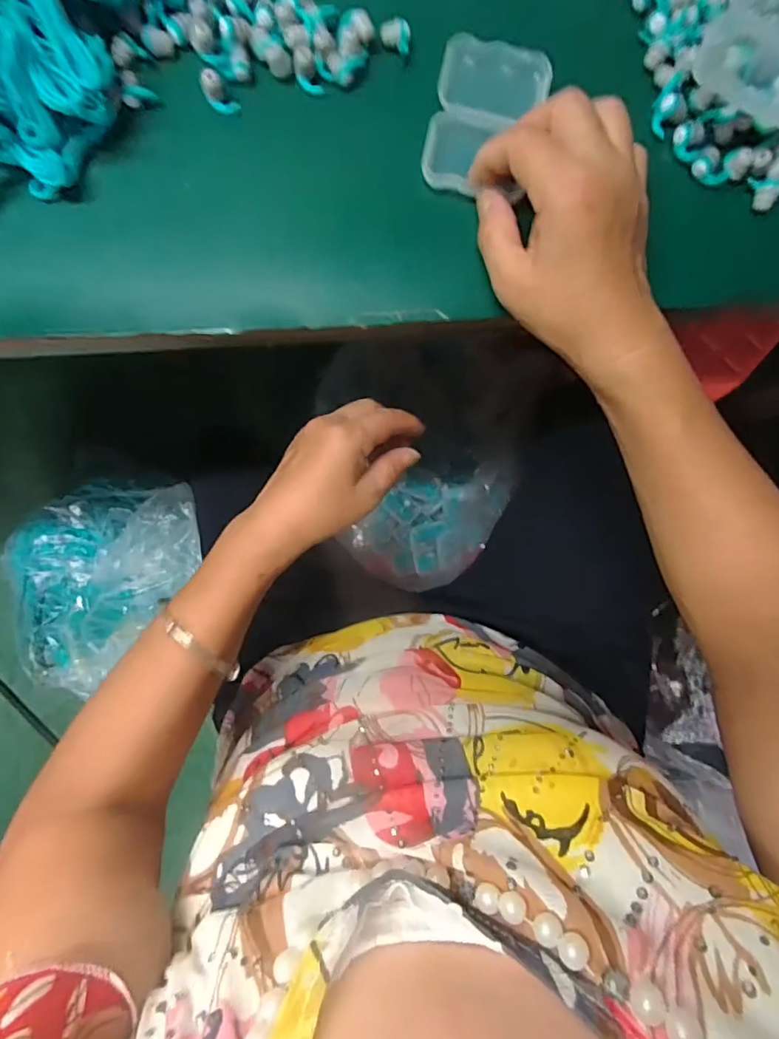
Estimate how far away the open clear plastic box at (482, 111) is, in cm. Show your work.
Opposite edges: (503, 42), (468, 198)
Actual size: about 8.5 cm
Size in pixels = sqrt((503 - 468)^2 + (198 - 42)^2) = 160 px
Focal length: about 510 px
Depth = focal length * actual size / size in pixels = 510 * 8.5 / 160 = 27.1 cm
